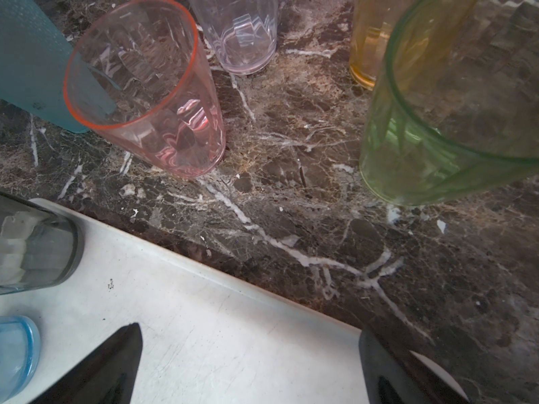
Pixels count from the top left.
### Facing the same way as the lens, would the short pink tumbler at (133,52) be off to your right or left?
Left

### Suppose the tall amber tumbler at (378,14) and the short pink tumbler at (133,52) swapped spots. In the image, which side of the tall amber tumbler at (378,14) would the short pink tumbler at (133,52) then be on: right or left?
Right

